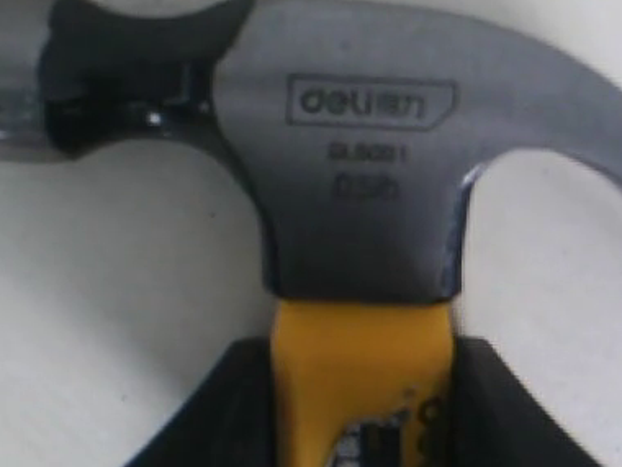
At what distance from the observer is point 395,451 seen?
0.105 meters

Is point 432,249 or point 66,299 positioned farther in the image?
point 66,299

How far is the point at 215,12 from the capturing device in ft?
0.332

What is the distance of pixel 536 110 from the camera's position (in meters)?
0.102

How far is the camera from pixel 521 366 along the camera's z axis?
0.127 metres

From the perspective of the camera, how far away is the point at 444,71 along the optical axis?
98mm

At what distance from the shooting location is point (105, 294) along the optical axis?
0.127m

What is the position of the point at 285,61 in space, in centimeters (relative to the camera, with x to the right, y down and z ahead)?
(-0.3, -2.1, 9.7)

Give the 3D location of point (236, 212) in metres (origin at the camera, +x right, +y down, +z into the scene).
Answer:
(-0.011, -0.003, 0.123)

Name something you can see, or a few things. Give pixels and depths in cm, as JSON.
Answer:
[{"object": "hammer", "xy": [360, 153], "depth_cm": 9.8}]

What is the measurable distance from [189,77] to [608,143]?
57 millimetres

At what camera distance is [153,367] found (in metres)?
0.129

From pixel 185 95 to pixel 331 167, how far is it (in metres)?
0.020

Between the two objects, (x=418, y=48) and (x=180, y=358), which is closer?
(x=418, y=48)

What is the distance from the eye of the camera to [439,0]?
0.114 metres

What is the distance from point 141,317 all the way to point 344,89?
53mm

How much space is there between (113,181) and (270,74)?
0.122 feet
